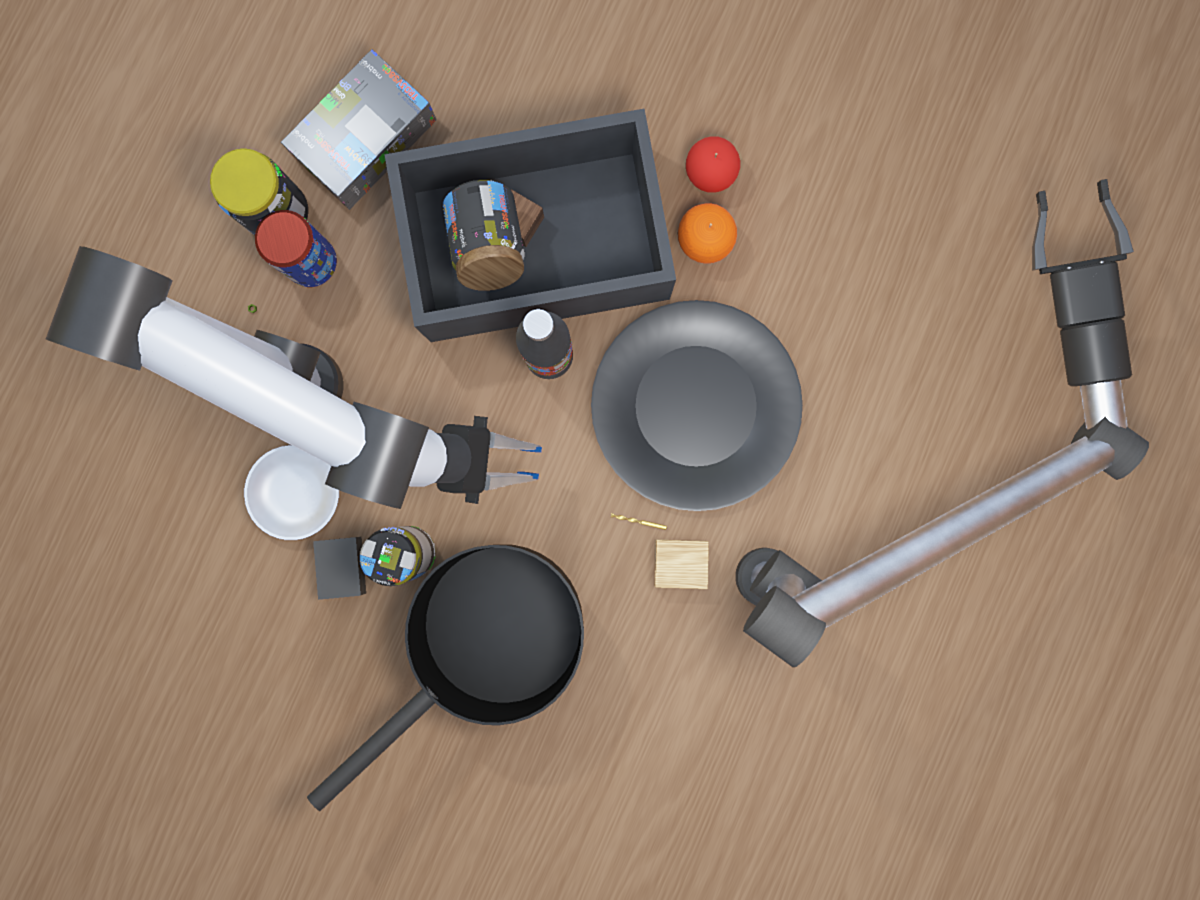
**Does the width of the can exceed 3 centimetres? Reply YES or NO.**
YES.

